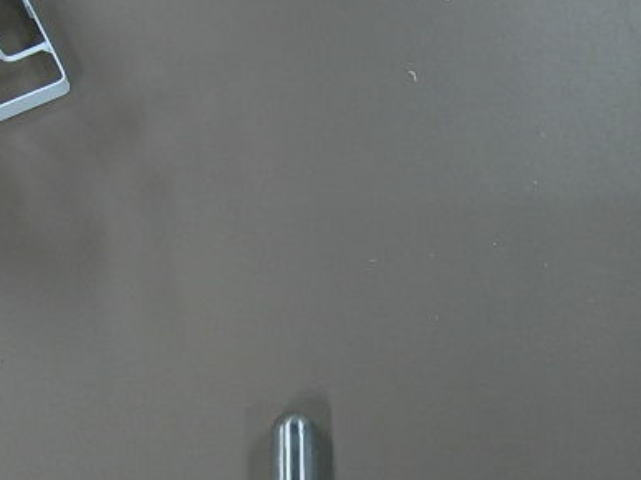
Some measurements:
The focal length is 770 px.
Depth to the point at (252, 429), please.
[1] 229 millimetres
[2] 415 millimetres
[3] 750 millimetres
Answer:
2
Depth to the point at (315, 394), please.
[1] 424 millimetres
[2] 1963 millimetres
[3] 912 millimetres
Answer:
1
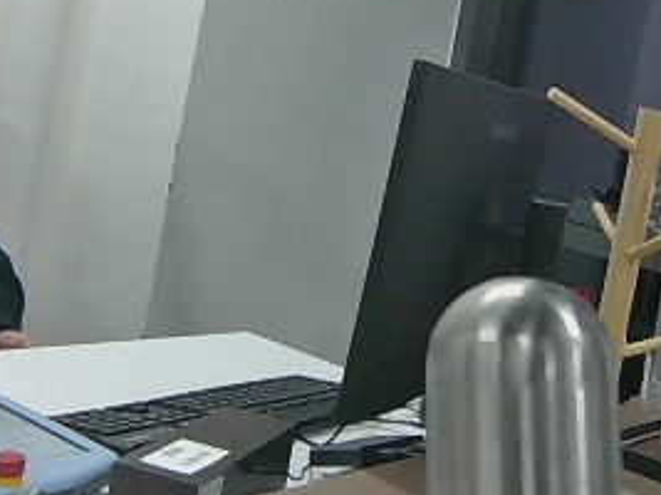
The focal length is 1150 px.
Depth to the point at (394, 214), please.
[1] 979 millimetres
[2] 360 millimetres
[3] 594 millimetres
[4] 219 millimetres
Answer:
1
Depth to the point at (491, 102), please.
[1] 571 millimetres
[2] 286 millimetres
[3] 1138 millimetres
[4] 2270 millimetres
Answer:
3
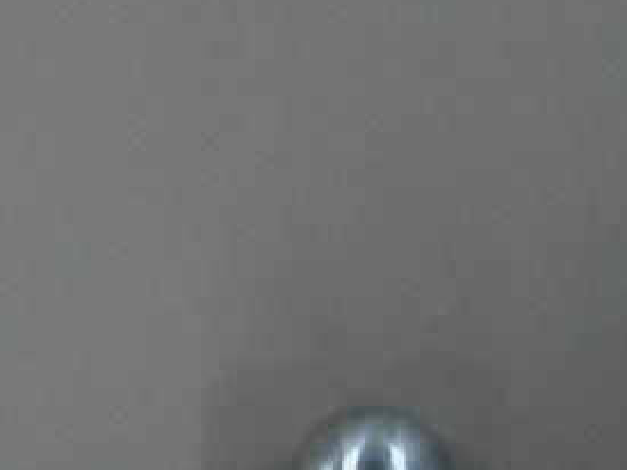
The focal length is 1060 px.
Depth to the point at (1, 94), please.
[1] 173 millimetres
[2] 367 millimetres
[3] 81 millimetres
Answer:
1
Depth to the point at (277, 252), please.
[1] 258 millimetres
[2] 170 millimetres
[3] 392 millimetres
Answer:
2
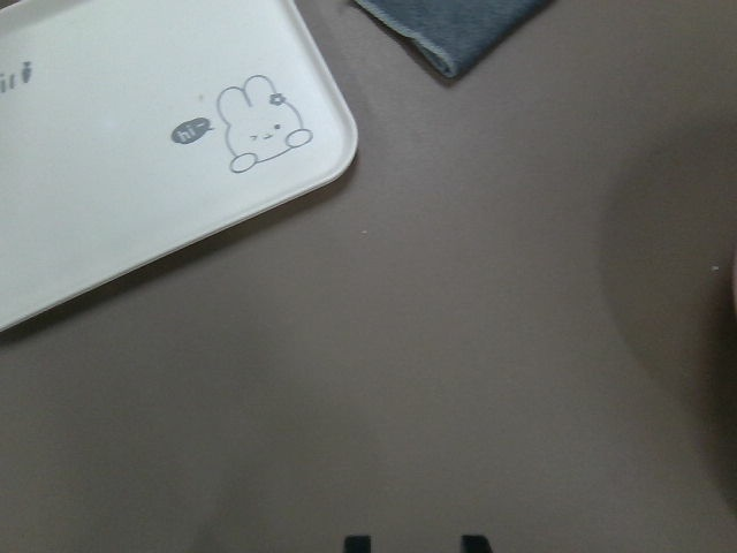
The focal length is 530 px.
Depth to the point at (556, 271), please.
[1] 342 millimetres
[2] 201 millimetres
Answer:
1
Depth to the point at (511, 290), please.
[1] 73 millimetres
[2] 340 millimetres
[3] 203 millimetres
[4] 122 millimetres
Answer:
2
